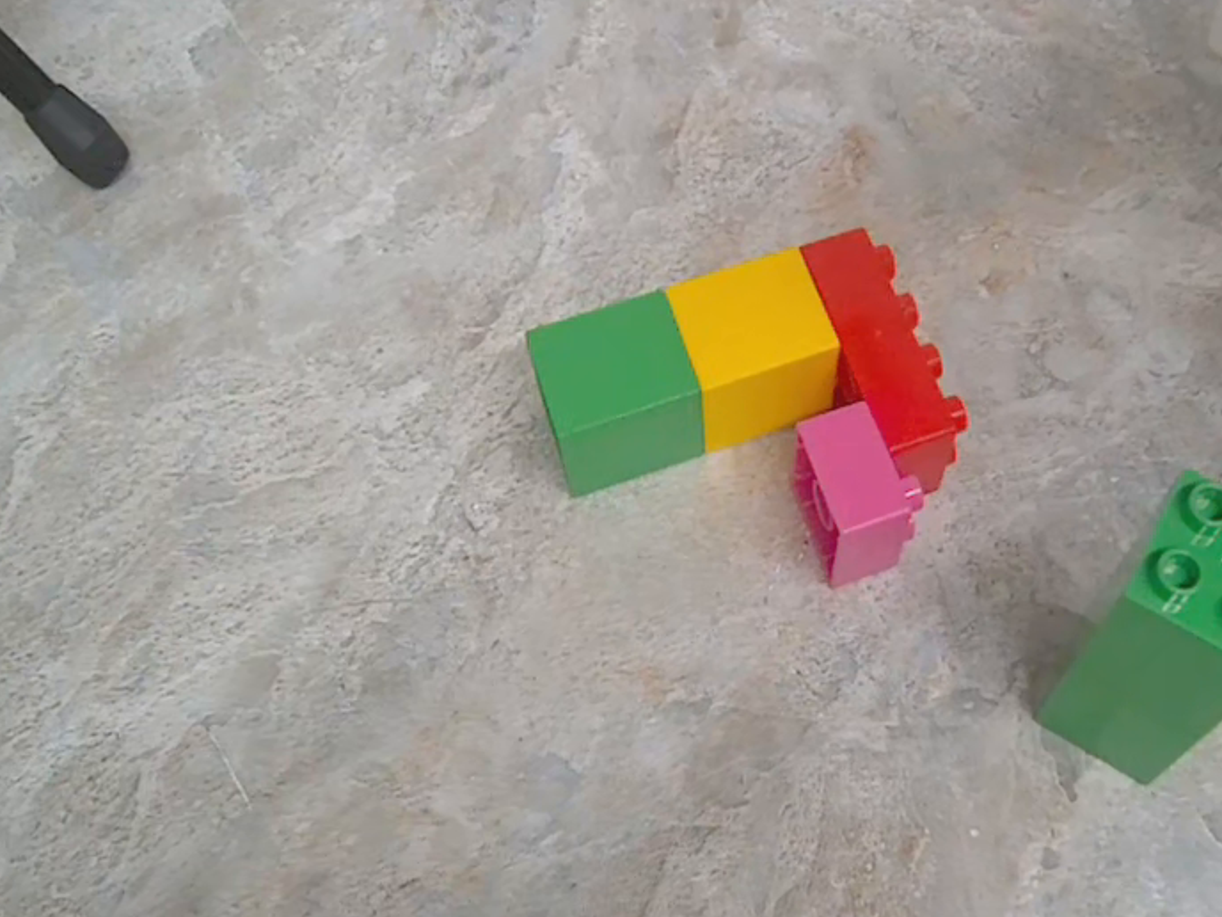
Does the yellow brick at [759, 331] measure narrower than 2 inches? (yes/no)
yes
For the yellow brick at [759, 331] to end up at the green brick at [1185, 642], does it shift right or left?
right
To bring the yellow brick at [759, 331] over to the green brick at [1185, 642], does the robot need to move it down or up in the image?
down
